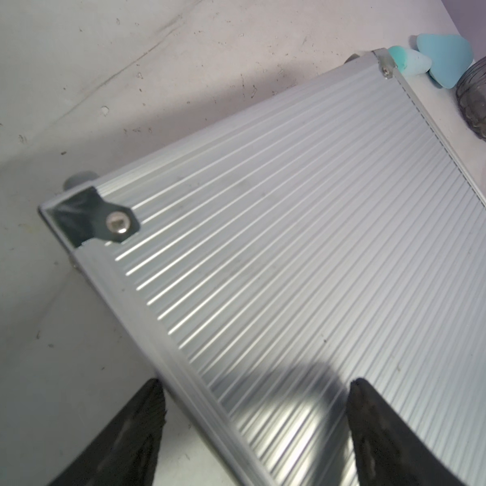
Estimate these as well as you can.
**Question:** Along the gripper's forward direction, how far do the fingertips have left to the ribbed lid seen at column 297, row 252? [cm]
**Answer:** 2.9

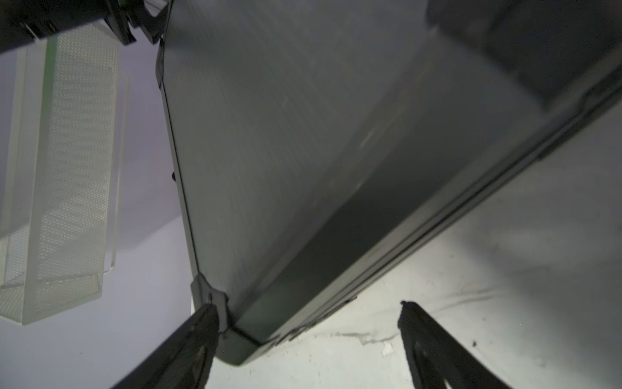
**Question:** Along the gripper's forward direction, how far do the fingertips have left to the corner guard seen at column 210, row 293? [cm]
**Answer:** 1.8

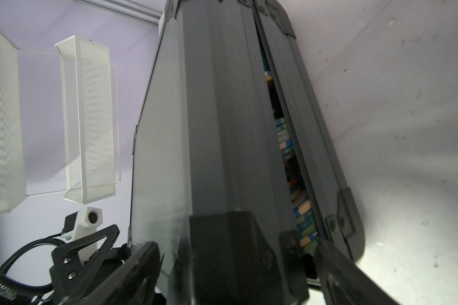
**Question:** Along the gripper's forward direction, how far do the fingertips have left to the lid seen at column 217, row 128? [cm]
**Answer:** 2.1

